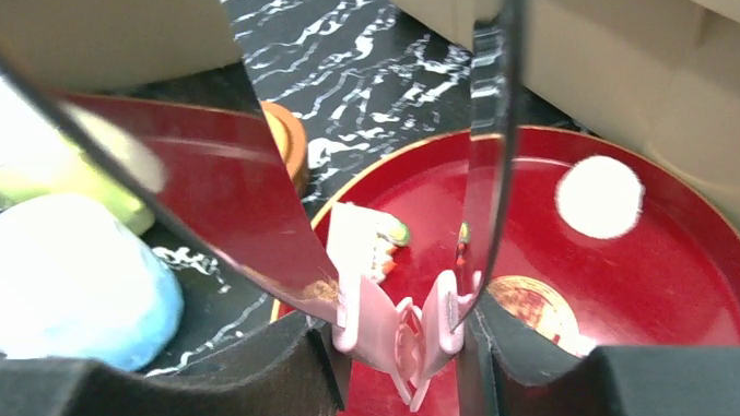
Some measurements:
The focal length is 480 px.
I'm aiming for the red plate at (667,285): left or right from here?
right
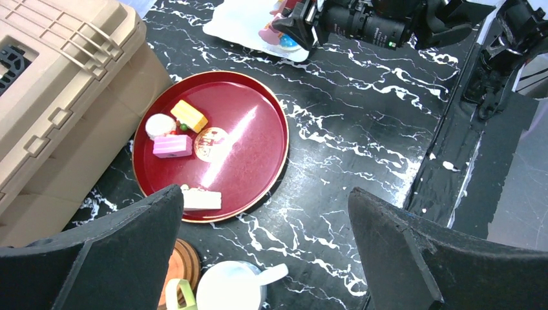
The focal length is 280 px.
I'm aiming for the white mug at (232,282): left or right from here?
left
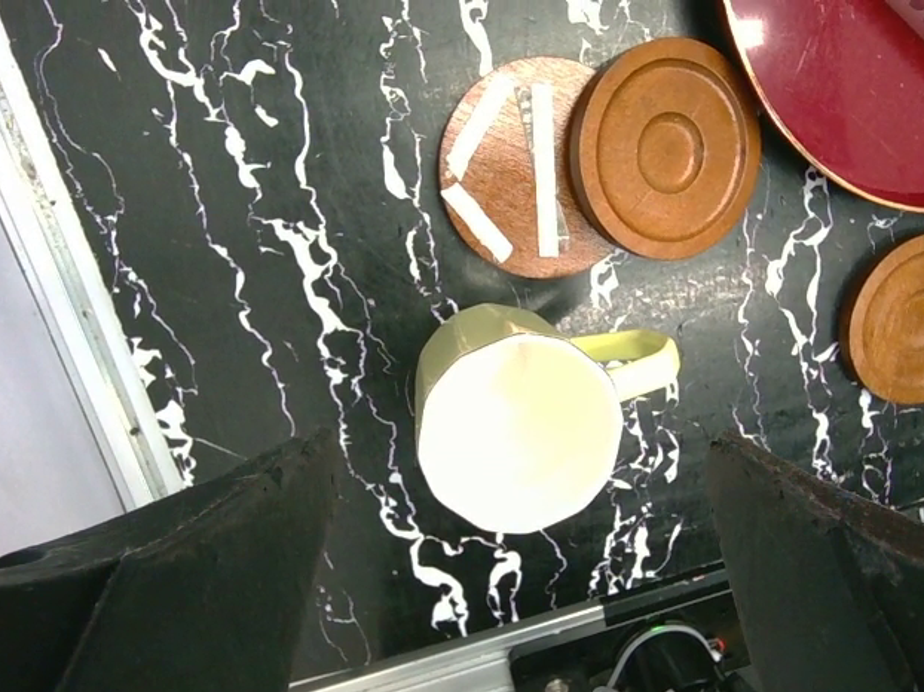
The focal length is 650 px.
I'm aiming for the red plate at (902,129): left or right from here?
right
